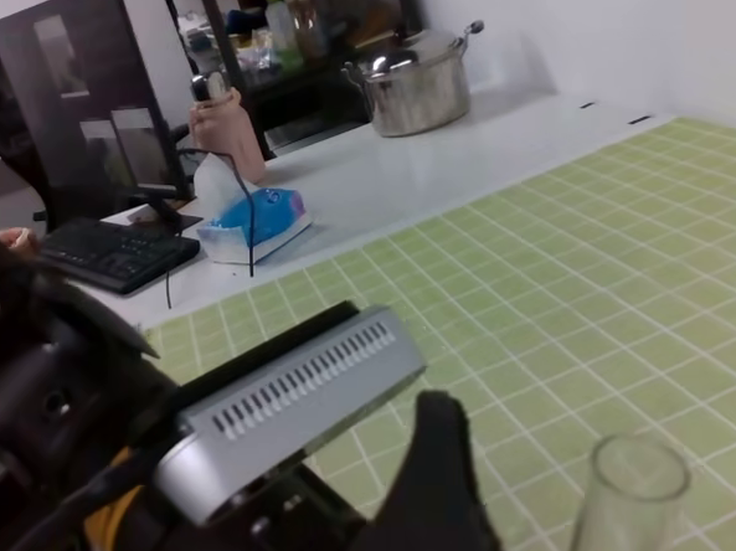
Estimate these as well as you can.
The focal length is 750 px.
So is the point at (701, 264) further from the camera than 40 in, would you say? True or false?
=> False.
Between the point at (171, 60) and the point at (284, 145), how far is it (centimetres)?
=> 118.3
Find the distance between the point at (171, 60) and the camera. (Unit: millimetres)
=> 3005
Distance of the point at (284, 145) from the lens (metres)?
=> 2.080
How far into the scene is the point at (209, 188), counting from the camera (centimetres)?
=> 110.6
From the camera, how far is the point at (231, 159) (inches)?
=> 46.0
